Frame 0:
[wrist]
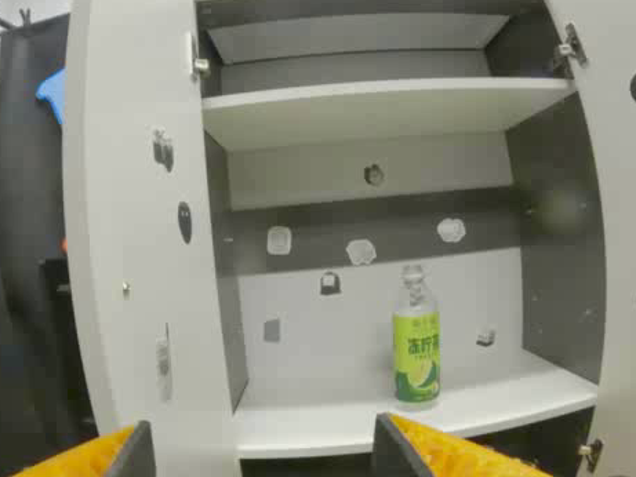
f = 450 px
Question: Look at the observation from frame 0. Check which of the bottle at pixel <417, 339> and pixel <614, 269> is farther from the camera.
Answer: the bottle at pixel <417, 339>

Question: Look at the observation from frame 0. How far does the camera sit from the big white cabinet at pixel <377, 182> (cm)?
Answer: ~70.7cm

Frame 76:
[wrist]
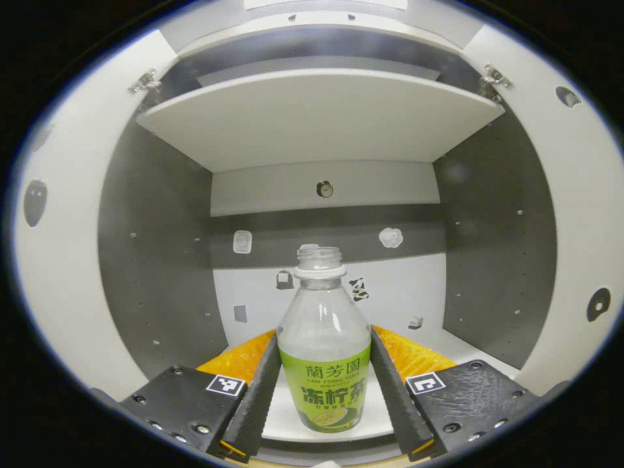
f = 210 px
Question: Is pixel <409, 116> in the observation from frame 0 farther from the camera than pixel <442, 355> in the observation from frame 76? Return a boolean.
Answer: true

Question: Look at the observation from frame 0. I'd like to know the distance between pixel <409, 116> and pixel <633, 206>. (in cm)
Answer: ~32.9cm

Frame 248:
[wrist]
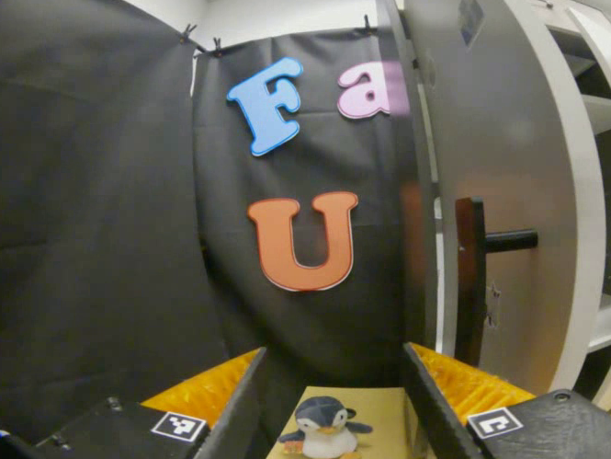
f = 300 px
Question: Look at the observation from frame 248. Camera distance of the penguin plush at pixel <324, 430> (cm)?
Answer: ~44.6cm

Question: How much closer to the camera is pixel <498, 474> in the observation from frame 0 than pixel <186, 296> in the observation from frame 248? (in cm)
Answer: 67.0cm

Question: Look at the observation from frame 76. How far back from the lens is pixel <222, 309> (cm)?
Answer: ~37.3cm

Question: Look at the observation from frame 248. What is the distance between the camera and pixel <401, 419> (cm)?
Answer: ~58.3cm

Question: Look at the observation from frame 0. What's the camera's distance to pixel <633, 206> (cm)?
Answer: ~38.3cm

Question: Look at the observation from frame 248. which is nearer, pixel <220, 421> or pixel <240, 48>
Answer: pixel <220, 421>

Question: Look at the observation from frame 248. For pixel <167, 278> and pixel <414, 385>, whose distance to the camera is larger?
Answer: pixel <167, 278>

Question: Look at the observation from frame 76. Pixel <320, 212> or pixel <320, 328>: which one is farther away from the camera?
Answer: pixel <320, 212>

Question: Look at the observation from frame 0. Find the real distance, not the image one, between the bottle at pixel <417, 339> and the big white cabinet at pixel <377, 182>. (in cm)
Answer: ~30.5cm

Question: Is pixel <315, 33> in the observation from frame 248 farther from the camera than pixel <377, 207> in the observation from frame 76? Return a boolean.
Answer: true

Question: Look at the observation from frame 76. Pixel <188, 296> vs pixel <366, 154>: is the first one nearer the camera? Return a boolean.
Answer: true

